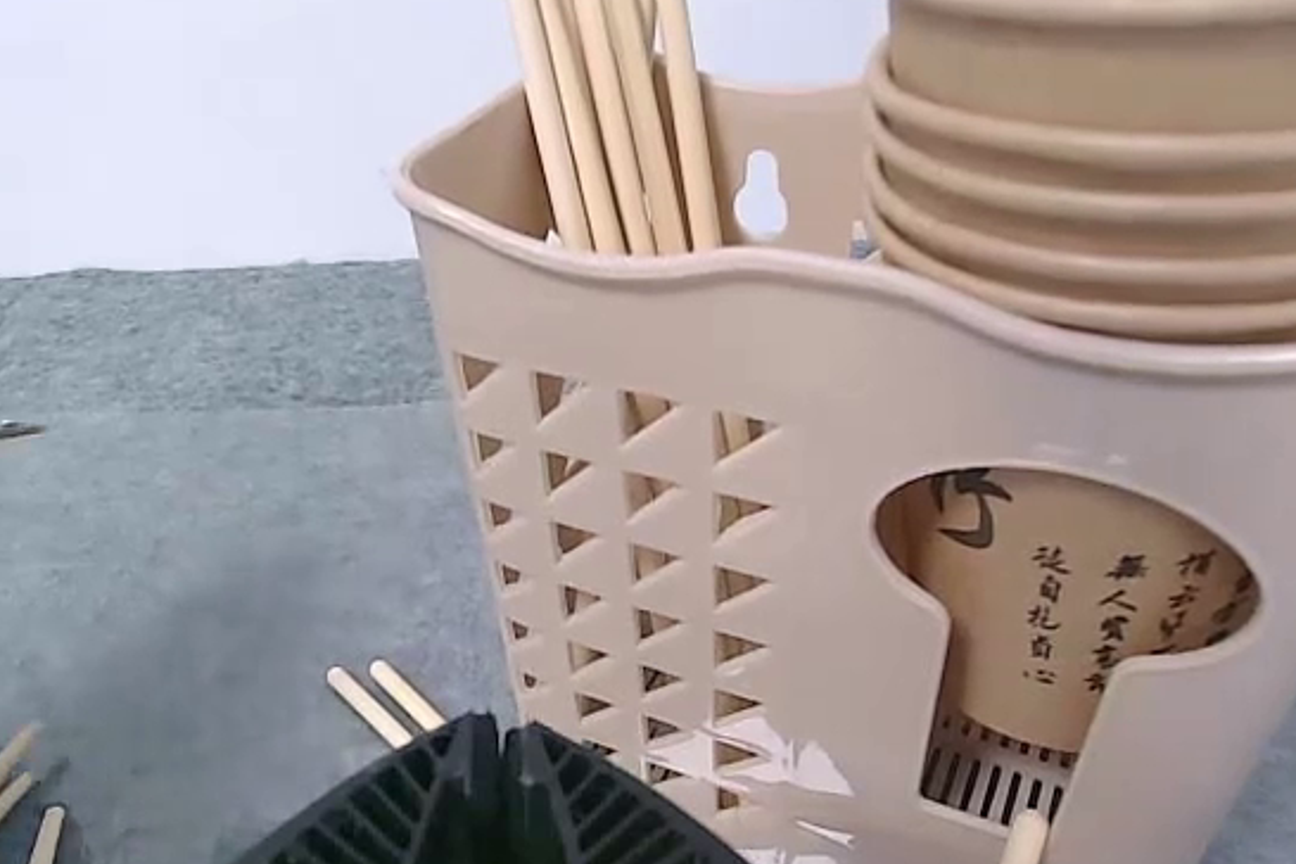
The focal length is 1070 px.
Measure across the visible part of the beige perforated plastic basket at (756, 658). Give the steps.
Physical span ≈ 13.9 cm
Edges: (428, 282), (1262, 746)
Span in the image = √((1262 - 428)² + (746 - 282)²) = 954 px
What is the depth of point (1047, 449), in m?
0.13
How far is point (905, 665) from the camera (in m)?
0.17
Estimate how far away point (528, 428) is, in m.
0.17
